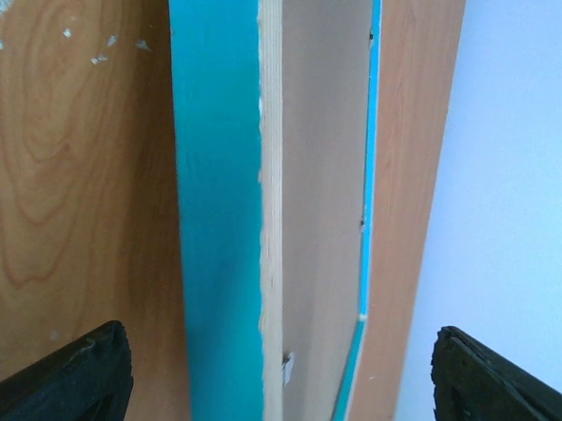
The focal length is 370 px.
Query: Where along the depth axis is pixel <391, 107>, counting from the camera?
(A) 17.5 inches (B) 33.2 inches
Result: (A)
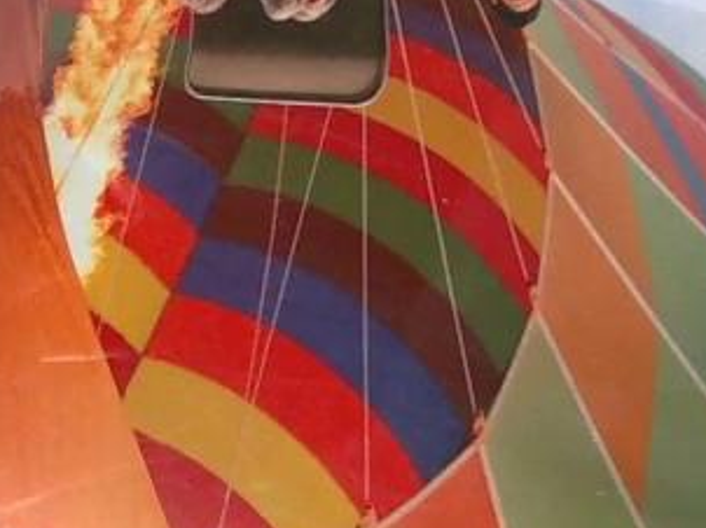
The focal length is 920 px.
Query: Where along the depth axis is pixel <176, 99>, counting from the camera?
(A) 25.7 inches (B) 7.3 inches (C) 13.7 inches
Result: (B)
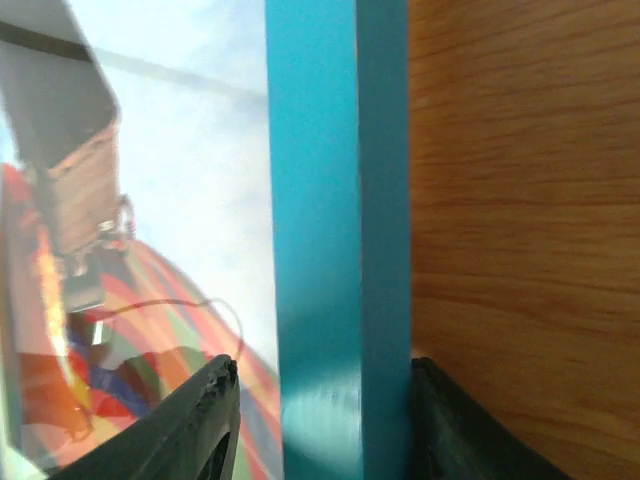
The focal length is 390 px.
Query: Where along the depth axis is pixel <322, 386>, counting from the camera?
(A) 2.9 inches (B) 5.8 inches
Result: (A)
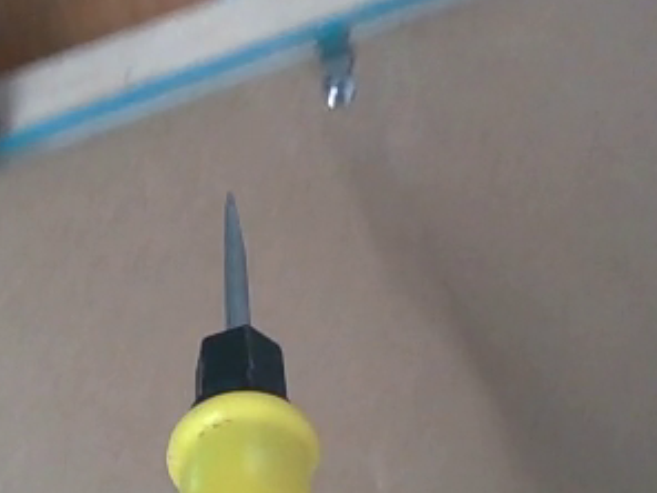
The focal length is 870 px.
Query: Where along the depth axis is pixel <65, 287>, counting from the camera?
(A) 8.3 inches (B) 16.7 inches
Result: (A)
